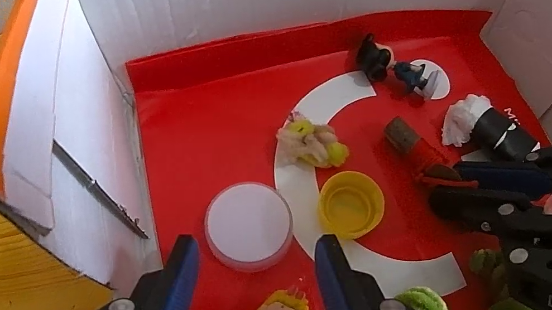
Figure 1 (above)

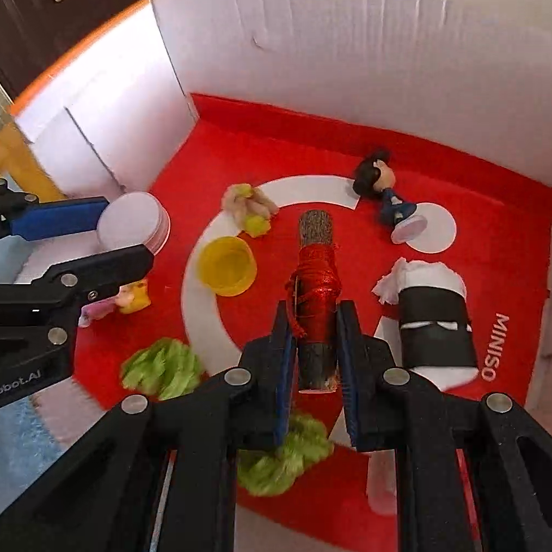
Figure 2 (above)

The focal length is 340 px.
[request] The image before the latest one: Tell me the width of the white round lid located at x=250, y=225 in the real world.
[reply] The white round lid located at x=250, y=225 measures 3.7 centimeters across.
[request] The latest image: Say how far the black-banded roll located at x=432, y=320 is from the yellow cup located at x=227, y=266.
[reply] A string stretched from the black-banded roll located at x=432, y=320 to the yellow cup located at x=227, y=266 would measure 10.1 centimeters.
